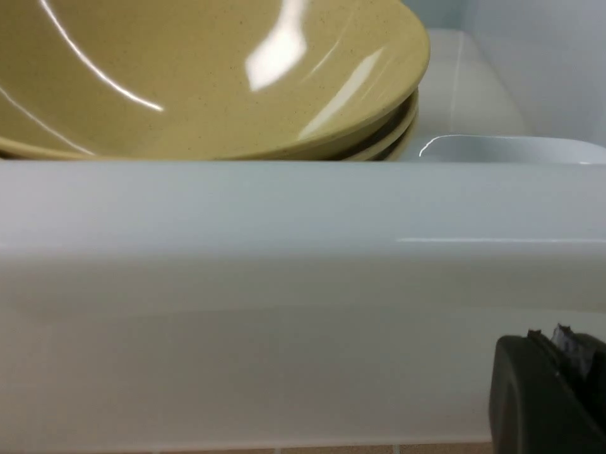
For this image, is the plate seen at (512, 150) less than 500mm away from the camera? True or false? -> True.
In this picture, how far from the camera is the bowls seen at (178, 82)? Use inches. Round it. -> About 14in.
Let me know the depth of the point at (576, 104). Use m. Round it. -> About 0.37m.
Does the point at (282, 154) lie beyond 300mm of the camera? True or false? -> False.
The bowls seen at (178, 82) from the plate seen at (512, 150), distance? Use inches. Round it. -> About 8in.
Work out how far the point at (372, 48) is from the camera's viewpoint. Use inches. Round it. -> About 12in.
